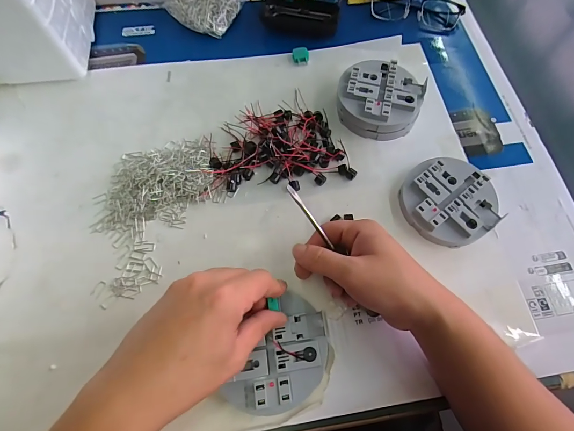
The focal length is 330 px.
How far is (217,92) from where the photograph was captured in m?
0.44

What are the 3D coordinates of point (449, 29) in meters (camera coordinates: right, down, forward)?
(0.249, -0.283, 0.477)

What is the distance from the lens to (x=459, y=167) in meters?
0.36

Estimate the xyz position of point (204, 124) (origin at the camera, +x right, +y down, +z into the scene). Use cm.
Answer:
(-10.1, -11.4, 42.2)

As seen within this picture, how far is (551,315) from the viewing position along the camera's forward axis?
0.983 feet

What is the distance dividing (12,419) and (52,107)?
0.35 meters

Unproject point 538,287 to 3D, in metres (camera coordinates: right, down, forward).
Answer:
(0.257, 0.074, 0.311)

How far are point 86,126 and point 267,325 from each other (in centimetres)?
34.0

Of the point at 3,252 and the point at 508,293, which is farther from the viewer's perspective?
the point at 3,252

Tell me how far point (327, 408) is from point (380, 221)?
0.19 meters

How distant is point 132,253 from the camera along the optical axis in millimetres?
356

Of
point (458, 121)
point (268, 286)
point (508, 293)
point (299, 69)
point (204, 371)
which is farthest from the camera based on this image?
point (299, 69)

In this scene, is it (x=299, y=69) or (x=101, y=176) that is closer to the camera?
(x=101, y=176)

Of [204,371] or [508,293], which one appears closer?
[204,371]

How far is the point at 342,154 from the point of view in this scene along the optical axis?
0.38m

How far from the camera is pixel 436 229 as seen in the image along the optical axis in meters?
0.33

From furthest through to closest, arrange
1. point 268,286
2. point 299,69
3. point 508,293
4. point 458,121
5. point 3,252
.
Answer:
1. point 299,69
2. point 458,121
3. point 3,252
4. point 508,293
5. point 268,286

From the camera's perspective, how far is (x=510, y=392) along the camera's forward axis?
22.5 cm

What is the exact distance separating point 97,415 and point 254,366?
0.12 m

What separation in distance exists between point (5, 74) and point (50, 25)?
101mm

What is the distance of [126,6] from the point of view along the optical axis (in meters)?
0.52

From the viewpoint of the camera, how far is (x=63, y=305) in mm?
336

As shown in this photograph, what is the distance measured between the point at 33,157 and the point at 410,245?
0.44 meters
